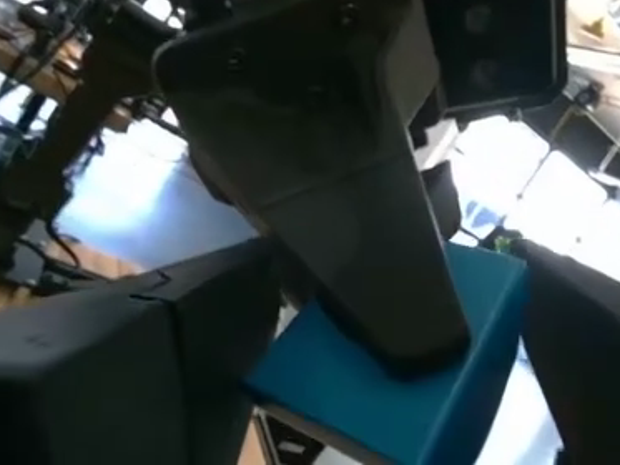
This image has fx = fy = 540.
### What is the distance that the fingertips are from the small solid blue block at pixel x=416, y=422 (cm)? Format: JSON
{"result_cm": 3.4}

